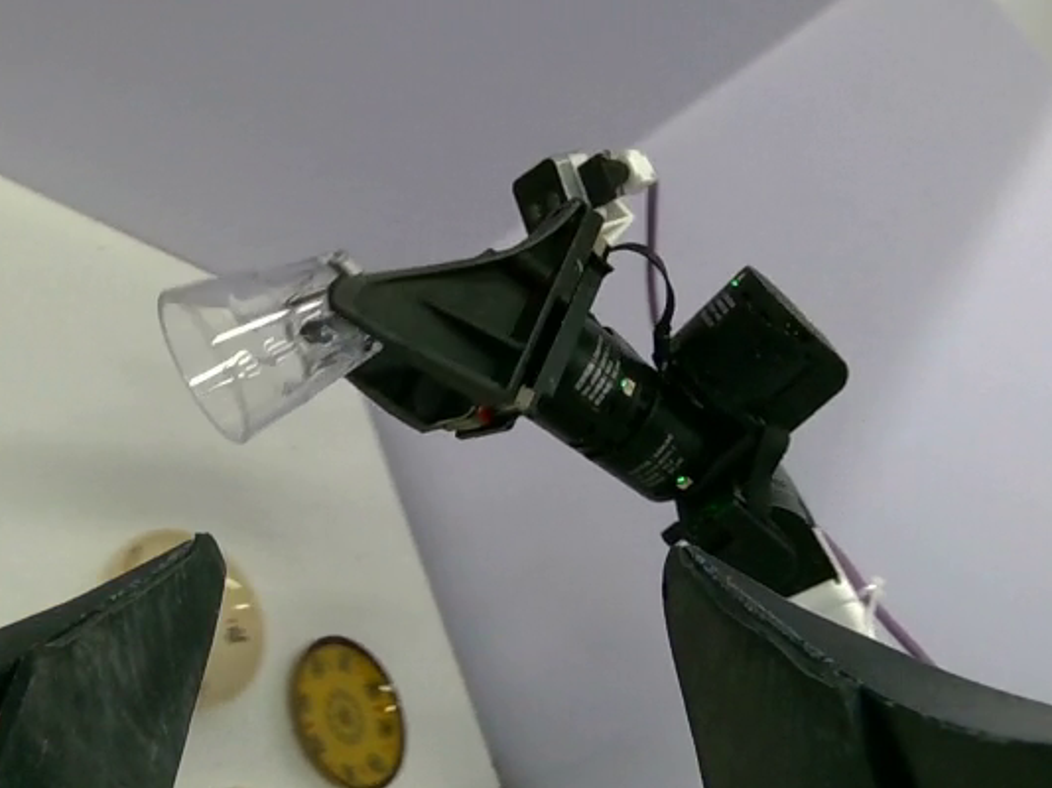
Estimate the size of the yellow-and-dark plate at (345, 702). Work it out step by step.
True size ≈ 15.0 cm
Edges: (311, 644), (383, 787)
Size in the image = sqrt((383 - 311)^2 + (787 - 644)^2) = 160 px
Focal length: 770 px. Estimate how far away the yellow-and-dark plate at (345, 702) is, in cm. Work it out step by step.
Distance from the camera = focal length * true size / size in the image = 770 * 15.0 / 160 = 72.2 cm
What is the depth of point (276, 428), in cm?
88.5
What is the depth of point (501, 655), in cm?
98.5
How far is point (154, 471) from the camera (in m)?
0.693
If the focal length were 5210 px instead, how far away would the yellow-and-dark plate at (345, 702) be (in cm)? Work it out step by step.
Distance from the camera = focal length * true size / size in the image = 5210 * 15.0 / 160 = 488.4 cm
